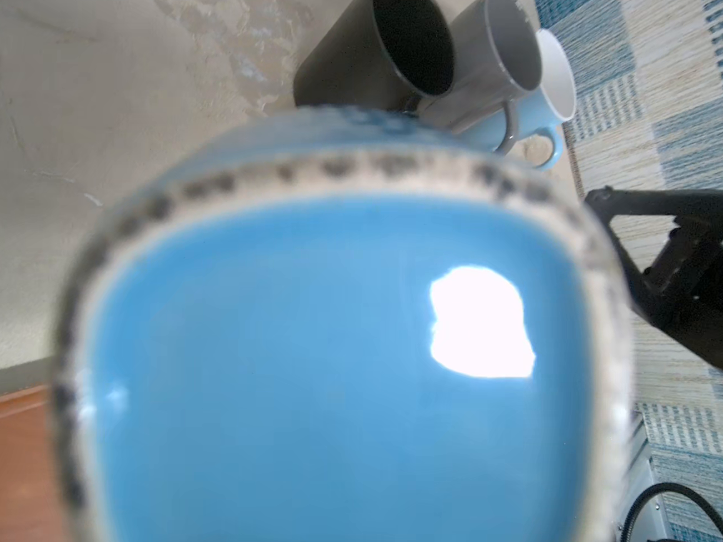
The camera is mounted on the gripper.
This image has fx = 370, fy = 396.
From where the camera stands, is pixel x=569, y=105 or pixel x=107, y=53 closer?
A: pixel x=107, y=53 B: pixel x=569, y=105
A
Can you tell me which is farther away, pixel x=12, y=23 or pixel x=144, y=8?
A: pixel x=144, y=8 B: pixel x=12, y=23
A
What's the camera's distance to pixel x=209, y=63?
A: 25.5cm B: 15.0cm
A
What is the distance between the camera and pixel x=340, y=28?
A: 12.0cm B: 24.0cm
B
What depth would a depth sensor at the camera report for pixel x=716, y=170?
A: 111.8cm B: 24.6cm C: 52.5cm D: 238.2cm
C
Measure how far pixel x=144, y=8 and pixel x=209, y=63 are from each other.
A: 4.5cm B: 2.1cm
A
